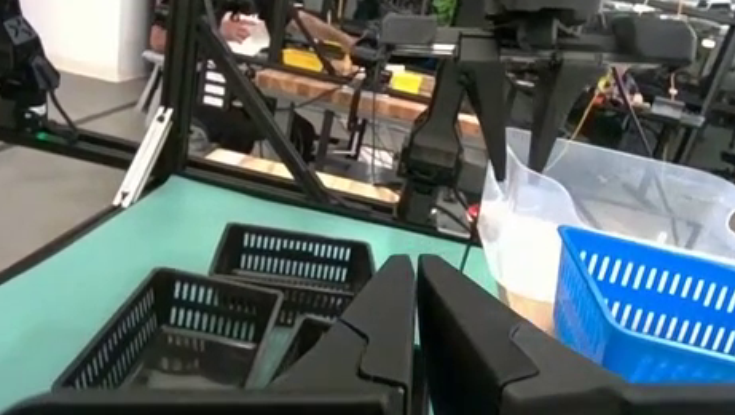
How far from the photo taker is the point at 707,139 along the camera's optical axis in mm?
4096

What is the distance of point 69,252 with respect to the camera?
52.8 centimetres

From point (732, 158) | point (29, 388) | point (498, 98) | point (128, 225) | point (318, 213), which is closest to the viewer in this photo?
point (498, 98)

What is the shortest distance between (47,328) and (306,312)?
215 mm

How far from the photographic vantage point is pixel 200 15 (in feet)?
2.265

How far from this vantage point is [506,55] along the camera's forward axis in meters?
0.300

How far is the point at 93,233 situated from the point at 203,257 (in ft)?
0.406

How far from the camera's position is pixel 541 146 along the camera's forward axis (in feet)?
1.038

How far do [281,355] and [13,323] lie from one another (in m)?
0.217

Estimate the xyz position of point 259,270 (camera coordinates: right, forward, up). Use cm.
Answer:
(-11.8, 56.6, -6.9)

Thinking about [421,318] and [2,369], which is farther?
[2,369]

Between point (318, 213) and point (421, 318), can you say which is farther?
point (318, 213)

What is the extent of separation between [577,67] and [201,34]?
0.559m

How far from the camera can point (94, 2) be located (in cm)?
380.4

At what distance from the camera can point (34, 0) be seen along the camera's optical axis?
378.4cm

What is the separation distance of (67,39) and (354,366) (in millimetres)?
4631

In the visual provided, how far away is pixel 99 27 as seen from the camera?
3.875 meters

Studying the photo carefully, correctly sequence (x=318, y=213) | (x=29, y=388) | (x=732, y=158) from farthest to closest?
1. (x=732, y=158)
2. (x=318, y=213)
3. (x=29, y=388)

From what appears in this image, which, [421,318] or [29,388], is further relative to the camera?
[29,388]

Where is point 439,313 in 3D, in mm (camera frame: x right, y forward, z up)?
(11, 82, -17)

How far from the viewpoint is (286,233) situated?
0.565 m

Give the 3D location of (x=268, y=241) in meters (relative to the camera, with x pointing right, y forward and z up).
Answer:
(-0.107, 0.562, -0.037)

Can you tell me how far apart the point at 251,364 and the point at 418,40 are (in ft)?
0.947
